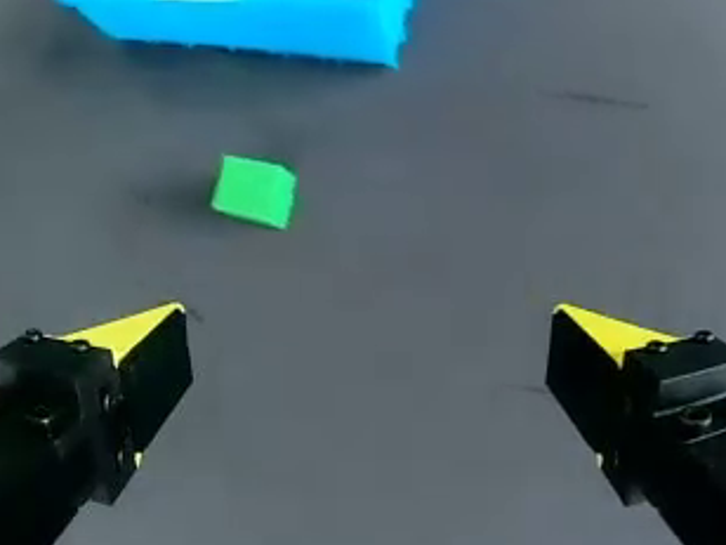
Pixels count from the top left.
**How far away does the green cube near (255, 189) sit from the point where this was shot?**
Roughly 25.0 cm.

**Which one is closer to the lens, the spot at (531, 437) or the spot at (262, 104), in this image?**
The spot at (531, 437) sits closer.

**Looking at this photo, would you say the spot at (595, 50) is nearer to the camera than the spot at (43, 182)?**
Yes

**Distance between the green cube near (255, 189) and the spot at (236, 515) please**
About 19.3 cm.

